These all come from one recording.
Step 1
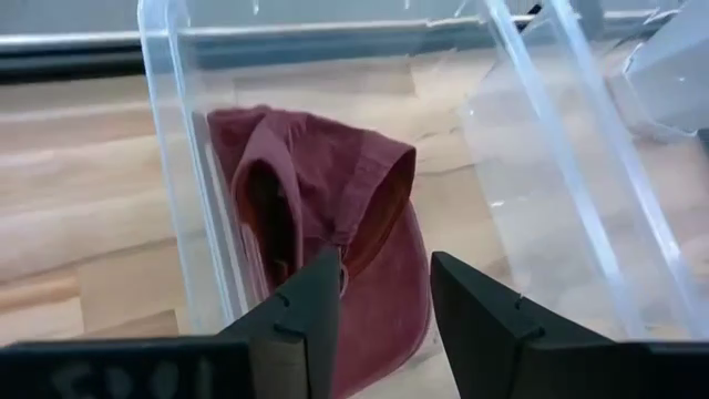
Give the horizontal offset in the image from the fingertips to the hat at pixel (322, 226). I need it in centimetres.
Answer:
3.2 to the left
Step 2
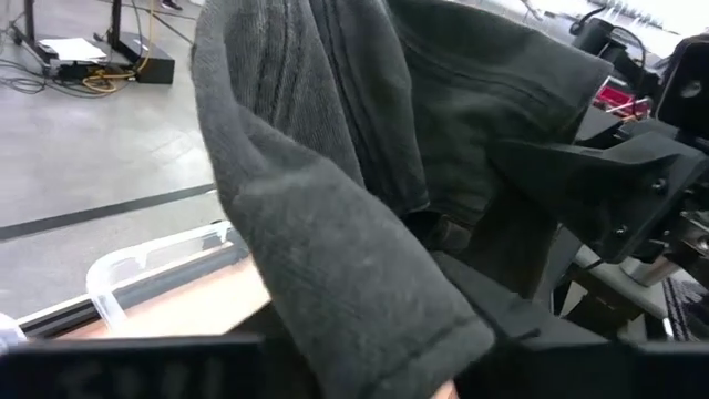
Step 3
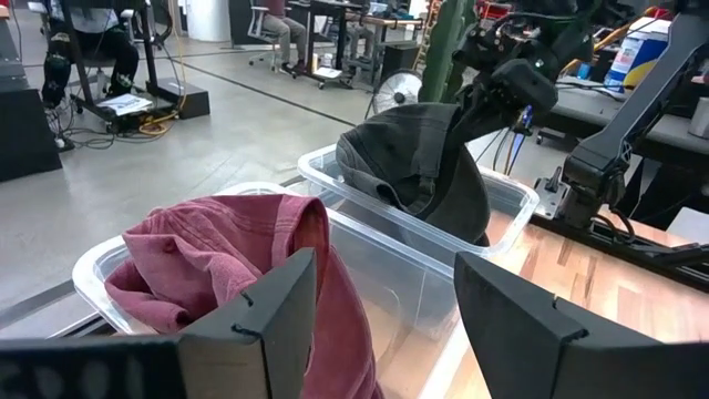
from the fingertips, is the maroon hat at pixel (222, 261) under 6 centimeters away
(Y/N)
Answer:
N
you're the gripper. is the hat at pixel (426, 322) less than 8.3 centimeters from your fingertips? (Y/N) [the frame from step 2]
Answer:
Y
